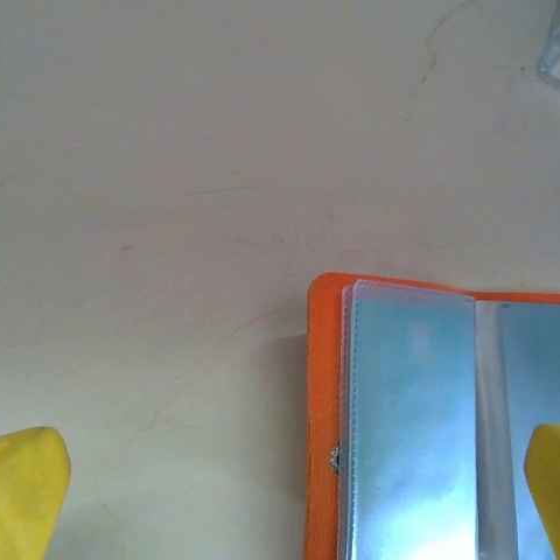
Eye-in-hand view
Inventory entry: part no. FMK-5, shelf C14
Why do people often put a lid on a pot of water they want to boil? The lid traps heat, so the water boils sooner.
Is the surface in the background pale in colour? Yes, it's pale.
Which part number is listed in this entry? FMK-5
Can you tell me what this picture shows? An open orange wallet-like item with clear plastic sleeves lies on a pale, faintly veined surface, with yellow gripper tips at the left and right edges.
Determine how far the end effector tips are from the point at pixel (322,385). 3.2 centimetres
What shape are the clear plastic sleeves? They look like upright rectangles.
